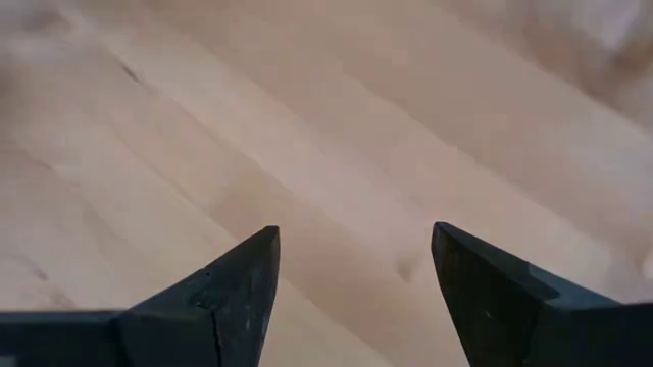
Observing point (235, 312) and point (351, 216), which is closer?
point (235, 312)

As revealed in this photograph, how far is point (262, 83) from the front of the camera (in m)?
0.240

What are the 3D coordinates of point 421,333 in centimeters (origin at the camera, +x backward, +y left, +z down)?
(-19.6, -5.7, 9.0)

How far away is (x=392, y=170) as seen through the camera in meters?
0.222

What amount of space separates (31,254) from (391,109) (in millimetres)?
258

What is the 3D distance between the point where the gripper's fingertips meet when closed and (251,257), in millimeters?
42

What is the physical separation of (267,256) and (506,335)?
5.8 cm

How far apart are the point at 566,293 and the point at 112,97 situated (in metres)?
0.282

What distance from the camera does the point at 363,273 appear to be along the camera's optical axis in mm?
205

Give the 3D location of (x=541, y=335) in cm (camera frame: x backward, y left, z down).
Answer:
(-6.0, -4.0, 2.8)

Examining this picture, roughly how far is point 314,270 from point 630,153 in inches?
8.97

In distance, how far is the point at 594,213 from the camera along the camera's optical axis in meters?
0.212

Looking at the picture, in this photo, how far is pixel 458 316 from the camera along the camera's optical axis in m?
0.089

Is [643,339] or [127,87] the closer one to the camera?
[643,339]

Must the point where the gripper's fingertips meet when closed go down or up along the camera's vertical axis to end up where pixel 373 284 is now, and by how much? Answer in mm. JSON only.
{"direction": "down", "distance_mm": 44}

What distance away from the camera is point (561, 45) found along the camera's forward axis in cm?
24.4

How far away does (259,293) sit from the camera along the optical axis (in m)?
0.081

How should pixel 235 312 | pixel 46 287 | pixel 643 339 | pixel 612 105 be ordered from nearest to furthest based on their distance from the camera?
pixel 643 339, pixel 235 312, pixel 46 287, pixel 612 105

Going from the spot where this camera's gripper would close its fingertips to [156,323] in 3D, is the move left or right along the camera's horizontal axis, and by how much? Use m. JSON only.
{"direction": "left", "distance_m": 0.031}

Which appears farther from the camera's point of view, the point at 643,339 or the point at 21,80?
the point at 21,80

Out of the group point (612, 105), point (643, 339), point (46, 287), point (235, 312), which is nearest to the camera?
point (643, 339)

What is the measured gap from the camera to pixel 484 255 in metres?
0.080

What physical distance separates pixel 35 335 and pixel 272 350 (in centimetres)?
18.1

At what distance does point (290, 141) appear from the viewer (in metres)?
0.228

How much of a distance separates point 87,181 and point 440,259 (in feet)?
0.772

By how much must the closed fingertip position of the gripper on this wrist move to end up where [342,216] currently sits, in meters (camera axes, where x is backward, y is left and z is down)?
(-0.105, 0.000, 0.003)

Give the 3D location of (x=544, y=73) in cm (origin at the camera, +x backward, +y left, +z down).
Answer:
(-23.8, -15.9, -8.0)
